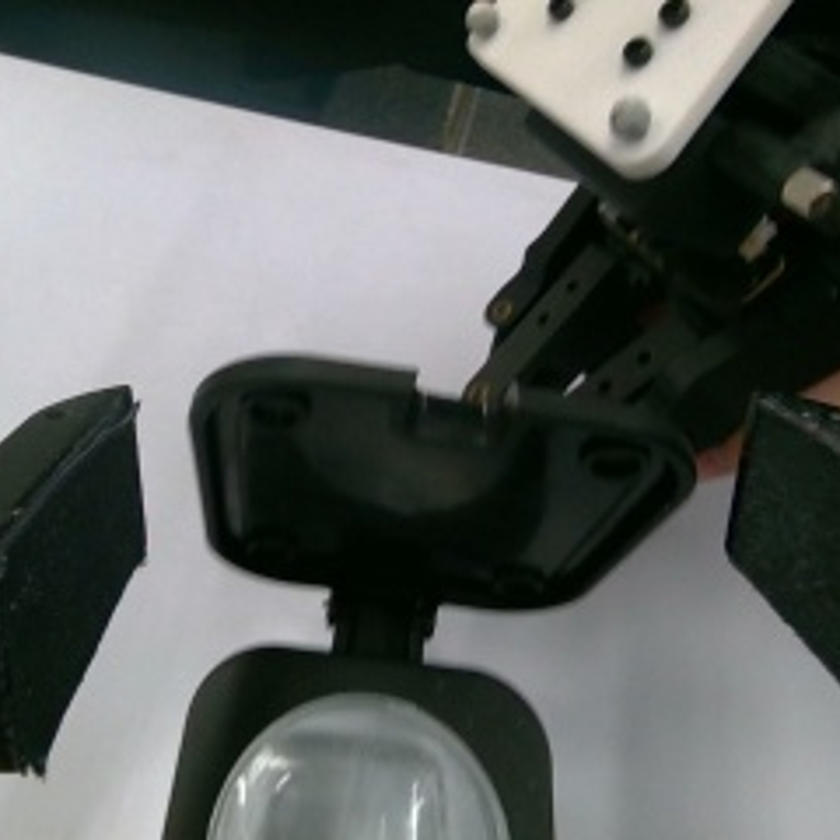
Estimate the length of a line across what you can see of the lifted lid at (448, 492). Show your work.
Physical span ≈ 6.8 cm
Edge pixels: (198, 455), (655, 523)
Span in pixels = √((655 − 198)² + (523 − 455)²) = 462 px
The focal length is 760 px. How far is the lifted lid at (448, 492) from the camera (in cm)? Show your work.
Depth = focal length × physical span / span in pixels = 760 × 6.8 / 462 = 11.2 cm
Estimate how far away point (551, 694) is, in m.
0.24
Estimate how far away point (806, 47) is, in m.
0.13
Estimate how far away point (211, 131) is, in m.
0.35
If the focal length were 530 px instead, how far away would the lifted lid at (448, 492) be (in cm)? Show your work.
Depth = focal length × physical span / span in pixels = 530 × 6.8 / 462 = 7.8 cm
